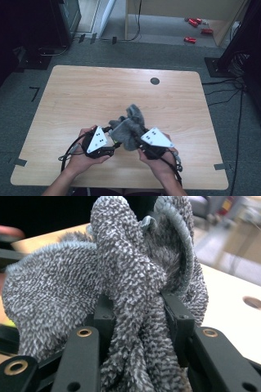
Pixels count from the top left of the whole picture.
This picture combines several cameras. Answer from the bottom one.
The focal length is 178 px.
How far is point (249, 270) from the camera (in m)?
1.44
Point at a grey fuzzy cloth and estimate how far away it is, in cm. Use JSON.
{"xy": [125, 273], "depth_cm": 8.2}
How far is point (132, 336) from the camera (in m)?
0.08
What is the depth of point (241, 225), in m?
1.27
